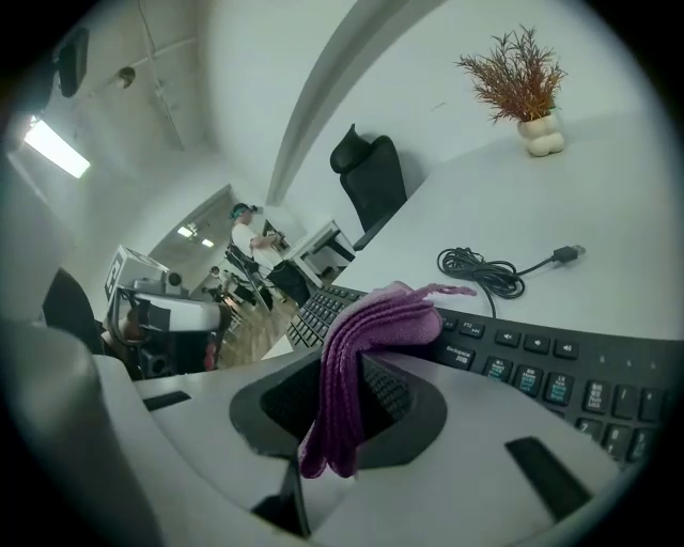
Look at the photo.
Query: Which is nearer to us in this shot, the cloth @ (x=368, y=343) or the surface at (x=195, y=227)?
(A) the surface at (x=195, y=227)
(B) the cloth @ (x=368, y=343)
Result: B
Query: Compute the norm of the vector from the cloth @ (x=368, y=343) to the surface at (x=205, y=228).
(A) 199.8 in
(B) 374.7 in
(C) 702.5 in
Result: A
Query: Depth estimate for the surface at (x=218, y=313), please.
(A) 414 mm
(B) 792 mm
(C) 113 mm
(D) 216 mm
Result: C
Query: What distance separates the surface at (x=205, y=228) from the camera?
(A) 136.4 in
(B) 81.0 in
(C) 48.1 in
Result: A
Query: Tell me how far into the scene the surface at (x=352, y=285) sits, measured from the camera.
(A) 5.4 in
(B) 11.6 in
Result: B
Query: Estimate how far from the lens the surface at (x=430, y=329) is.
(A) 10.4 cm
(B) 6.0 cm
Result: A
